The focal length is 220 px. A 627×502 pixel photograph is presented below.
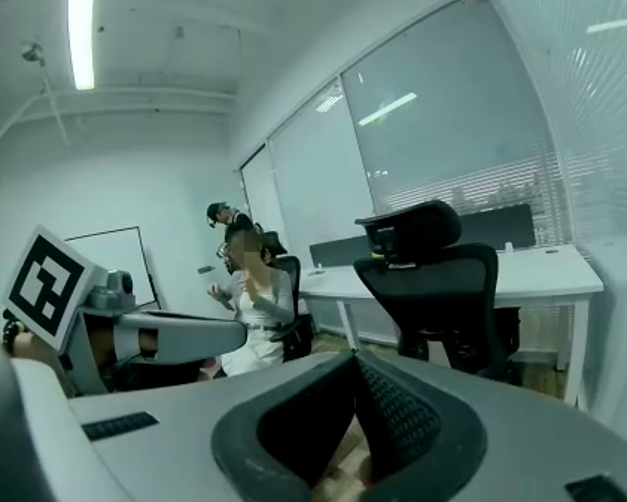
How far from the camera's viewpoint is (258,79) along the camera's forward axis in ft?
8.151

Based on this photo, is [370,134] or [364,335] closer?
[370,134]

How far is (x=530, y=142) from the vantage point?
0.763 metres

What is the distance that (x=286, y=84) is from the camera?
6.956 feet

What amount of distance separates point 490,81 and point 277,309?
70.42 inches

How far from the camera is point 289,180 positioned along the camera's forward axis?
2.413m

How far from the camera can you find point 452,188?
46.27 inches

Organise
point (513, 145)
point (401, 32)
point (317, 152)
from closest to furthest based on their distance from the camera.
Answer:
point (513, 145), point (401, 32), point (317, 152)

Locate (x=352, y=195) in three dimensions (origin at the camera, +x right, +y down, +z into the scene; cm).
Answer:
(31.3, -45.7, 180.6)

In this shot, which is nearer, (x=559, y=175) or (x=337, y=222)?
(x=559, y=175)

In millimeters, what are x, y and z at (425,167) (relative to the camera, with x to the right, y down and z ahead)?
(710, -543, 1278)

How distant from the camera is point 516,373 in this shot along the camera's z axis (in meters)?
0.906

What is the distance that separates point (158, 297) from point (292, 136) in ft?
8.345

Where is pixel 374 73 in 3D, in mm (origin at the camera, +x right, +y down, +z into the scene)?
(411, -1332, 1364)

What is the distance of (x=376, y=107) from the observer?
4.719 ft

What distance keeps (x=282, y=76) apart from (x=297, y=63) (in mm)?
273

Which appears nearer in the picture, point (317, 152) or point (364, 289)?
point (364, 289)

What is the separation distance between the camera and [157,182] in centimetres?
278.1

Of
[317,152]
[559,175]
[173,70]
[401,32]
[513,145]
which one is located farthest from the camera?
[173,70]

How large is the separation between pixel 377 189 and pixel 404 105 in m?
0.642

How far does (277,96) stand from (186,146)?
1.666 metres

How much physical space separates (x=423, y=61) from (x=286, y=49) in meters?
1.702

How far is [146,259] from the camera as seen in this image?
8.682ft
